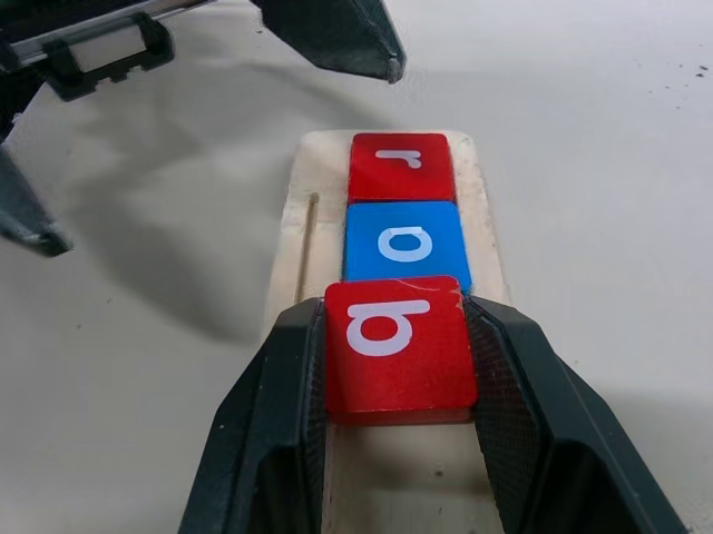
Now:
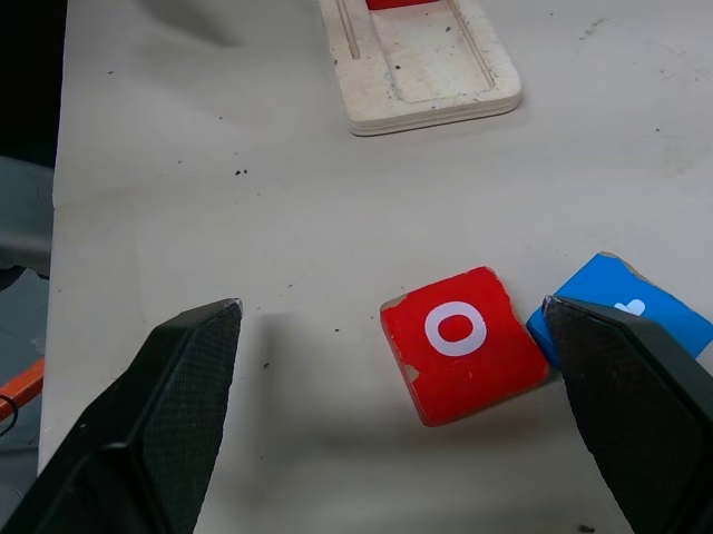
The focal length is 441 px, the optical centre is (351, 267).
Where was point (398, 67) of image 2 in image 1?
out of view
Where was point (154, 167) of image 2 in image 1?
out of view
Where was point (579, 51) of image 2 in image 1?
out of view
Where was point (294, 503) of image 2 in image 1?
out of view
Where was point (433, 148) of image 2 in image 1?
out of view
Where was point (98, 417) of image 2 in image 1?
on the gripper
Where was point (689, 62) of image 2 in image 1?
out of view
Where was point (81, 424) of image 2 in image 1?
on the gripper
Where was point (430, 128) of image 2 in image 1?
out of view
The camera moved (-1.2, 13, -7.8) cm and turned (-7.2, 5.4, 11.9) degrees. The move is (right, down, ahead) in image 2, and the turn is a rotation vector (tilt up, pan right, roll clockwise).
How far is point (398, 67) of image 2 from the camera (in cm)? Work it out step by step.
Match in image 1: out of view, so can't triangulate
Estimated depth: about 16.2 cm
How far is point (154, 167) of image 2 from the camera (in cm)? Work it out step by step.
Match in image 1: out of view, so can't triangulate
Estimated depth: about 14.6 cm
